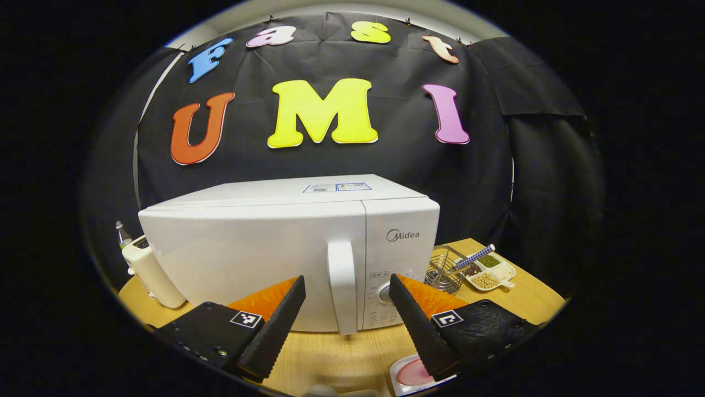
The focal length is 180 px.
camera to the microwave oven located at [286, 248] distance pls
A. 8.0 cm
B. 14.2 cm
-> B.
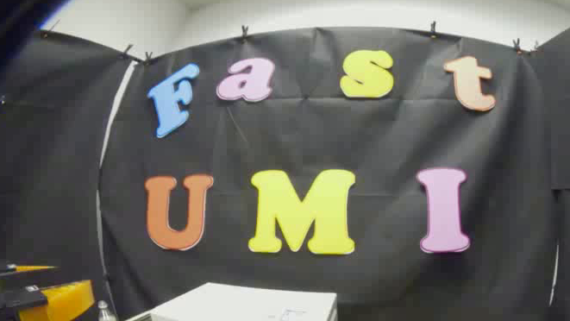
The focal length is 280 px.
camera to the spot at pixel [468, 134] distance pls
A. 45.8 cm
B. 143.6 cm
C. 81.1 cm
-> C.
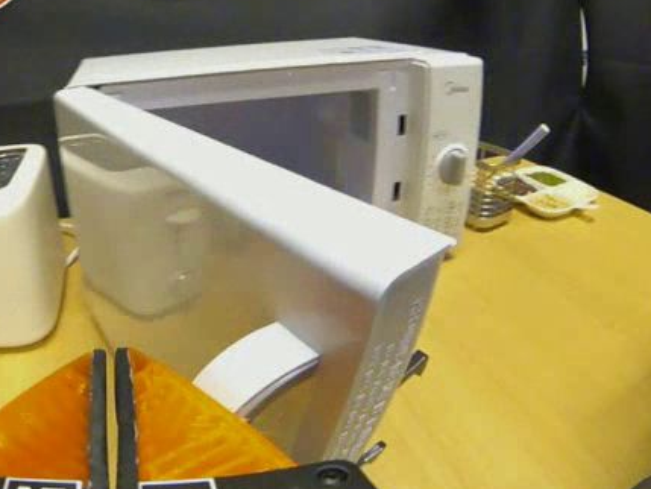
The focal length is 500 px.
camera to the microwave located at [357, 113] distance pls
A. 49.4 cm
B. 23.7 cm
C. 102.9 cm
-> A.
